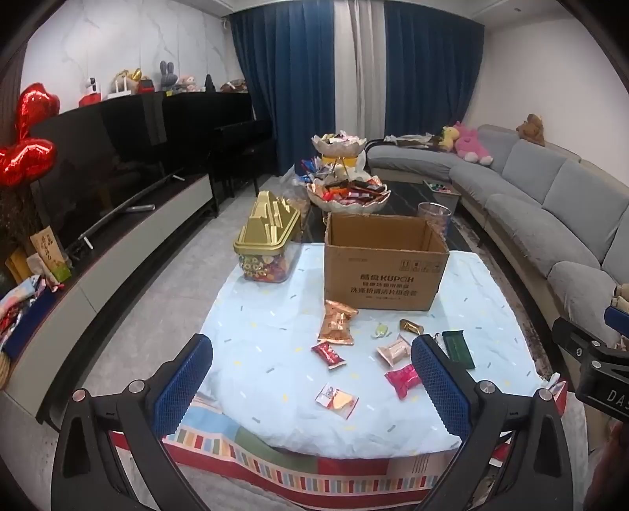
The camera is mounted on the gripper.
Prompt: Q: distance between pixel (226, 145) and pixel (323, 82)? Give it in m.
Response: 1.45 m

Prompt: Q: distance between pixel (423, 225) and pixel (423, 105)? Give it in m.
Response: 2.63 m

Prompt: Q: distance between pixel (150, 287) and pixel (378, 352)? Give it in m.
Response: 1.35 m

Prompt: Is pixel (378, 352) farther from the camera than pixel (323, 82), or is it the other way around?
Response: Pixel (323, 82)

